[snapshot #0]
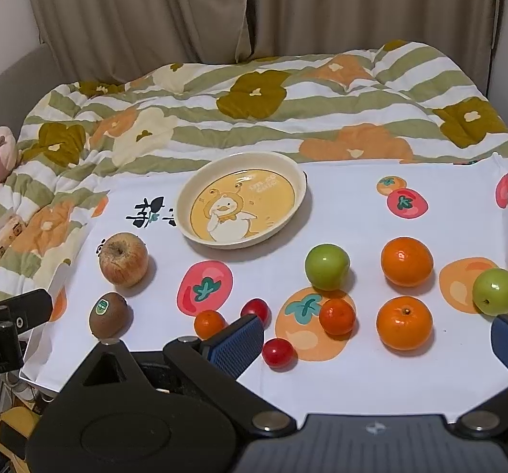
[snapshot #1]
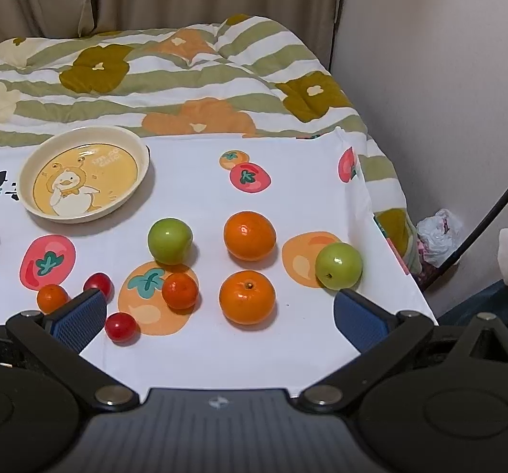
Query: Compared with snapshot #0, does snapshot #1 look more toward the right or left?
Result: Right
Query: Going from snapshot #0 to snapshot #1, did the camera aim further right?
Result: Yes
